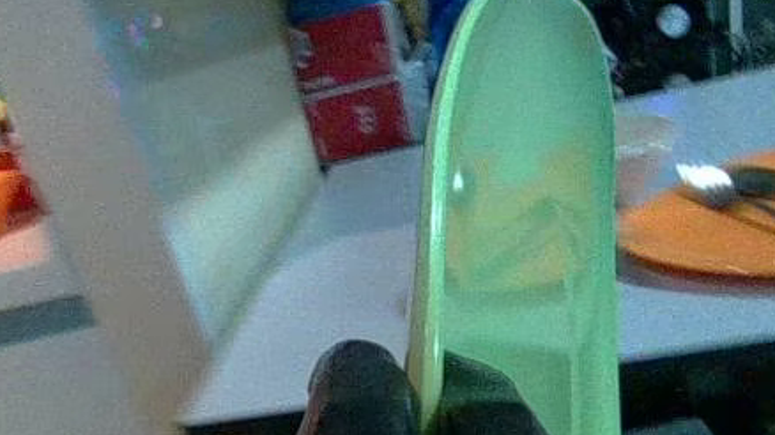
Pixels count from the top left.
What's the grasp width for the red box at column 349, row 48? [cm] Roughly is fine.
9 centimeters

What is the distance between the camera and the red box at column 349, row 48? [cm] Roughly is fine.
101 centimeters

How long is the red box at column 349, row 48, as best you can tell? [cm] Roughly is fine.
15 centimeters

